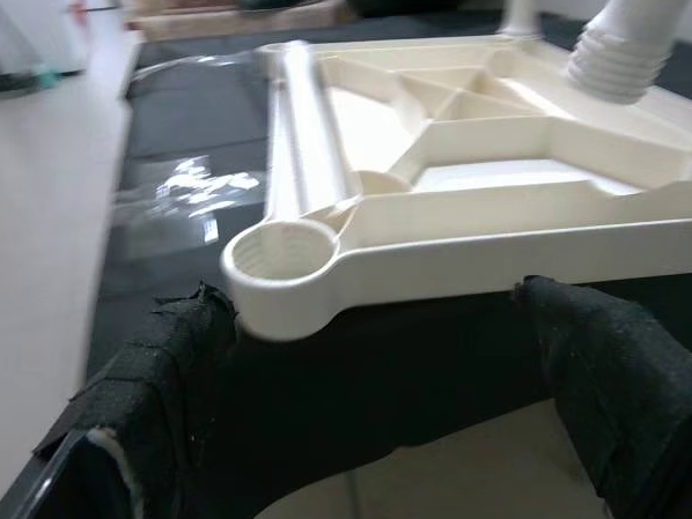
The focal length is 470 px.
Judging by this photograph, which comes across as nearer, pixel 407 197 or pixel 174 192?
pixel 407 197

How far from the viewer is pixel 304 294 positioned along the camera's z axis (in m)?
0.176

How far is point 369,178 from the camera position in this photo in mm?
270

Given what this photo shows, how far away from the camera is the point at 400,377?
8.63 inches

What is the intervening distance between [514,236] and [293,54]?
0.411 metres

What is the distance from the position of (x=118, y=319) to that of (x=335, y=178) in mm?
142

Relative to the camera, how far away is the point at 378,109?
1.462ft

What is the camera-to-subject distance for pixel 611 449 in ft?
0.235

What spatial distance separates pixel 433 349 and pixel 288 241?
0.084m

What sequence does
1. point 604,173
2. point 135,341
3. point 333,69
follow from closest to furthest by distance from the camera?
point 135,341 → point 604,173 → point 333,69

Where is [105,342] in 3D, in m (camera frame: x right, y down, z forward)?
(-0.120, 0.042, 0.231)

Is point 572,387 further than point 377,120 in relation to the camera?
No

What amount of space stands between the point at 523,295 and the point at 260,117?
425 millimetres

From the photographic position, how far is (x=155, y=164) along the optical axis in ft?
1.318

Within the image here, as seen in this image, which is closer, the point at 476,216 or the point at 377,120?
the point at 476,216

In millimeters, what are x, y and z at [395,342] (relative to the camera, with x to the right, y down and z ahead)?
(22, 38, 212)

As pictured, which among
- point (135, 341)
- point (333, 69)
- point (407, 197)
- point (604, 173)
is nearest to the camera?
point (135, 341)

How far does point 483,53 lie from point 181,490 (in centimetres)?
51.2

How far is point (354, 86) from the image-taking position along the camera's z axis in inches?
19.19

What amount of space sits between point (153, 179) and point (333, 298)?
0.840 ft

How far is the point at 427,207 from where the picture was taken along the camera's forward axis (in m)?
0.223

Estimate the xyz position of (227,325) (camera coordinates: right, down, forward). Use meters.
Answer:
(-0.025, 0.014, 0.097)

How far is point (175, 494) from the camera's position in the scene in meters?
0.073
